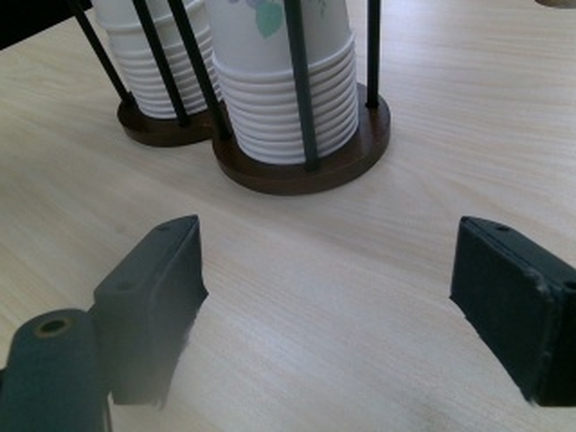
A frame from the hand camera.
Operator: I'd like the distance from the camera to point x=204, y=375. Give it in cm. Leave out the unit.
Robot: 14.9
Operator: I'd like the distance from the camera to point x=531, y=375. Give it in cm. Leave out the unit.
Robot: 7.2
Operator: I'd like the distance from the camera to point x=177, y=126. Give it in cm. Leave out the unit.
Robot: 25.7
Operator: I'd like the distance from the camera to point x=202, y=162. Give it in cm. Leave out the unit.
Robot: 24.4
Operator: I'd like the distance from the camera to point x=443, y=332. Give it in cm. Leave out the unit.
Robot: 14.5
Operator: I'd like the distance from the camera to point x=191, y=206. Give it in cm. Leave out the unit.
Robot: 21.8
